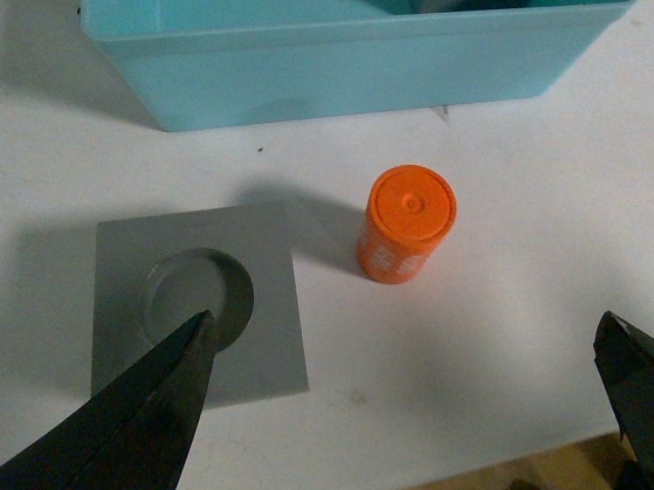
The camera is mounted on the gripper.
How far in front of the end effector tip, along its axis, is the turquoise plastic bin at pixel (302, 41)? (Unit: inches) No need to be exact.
7 in

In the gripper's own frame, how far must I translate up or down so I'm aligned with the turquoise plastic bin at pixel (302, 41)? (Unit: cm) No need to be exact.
up by 3 cm

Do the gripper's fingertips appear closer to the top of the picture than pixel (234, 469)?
yes

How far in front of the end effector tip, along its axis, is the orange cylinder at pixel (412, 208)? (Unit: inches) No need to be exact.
5 in

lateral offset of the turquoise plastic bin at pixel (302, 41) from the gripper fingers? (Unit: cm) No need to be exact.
left by 4 cm

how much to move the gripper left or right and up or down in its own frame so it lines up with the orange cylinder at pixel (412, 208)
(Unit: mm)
right by 21 mm, down by 43 mm

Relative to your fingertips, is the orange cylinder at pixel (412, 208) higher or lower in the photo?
higher

